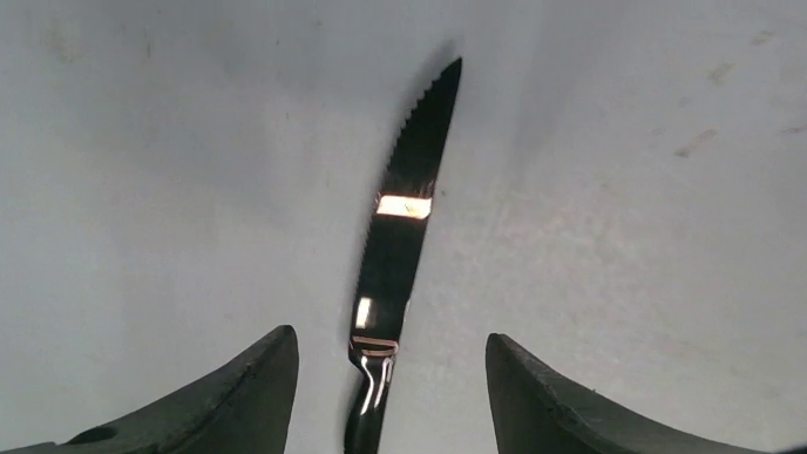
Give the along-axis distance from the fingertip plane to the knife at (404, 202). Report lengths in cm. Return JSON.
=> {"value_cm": 3.8}
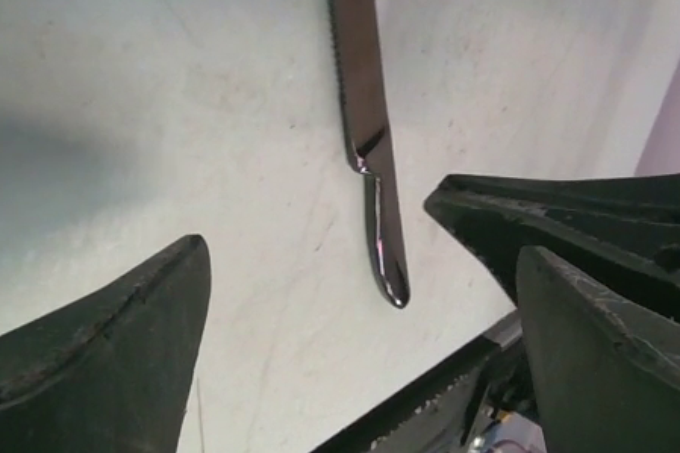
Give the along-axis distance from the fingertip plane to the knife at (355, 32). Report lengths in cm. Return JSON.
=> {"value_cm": 8.1}
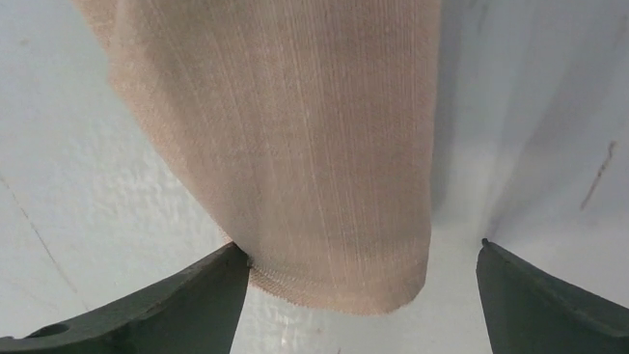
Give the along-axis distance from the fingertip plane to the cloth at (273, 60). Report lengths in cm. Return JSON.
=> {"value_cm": 2.1}
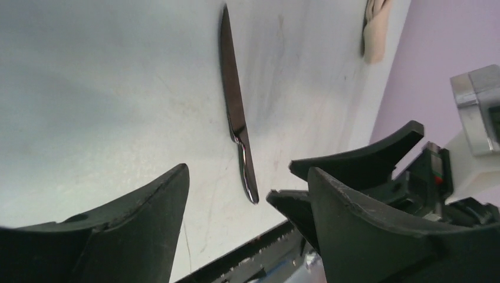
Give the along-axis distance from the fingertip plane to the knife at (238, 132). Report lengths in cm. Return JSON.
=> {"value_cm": 8.5}
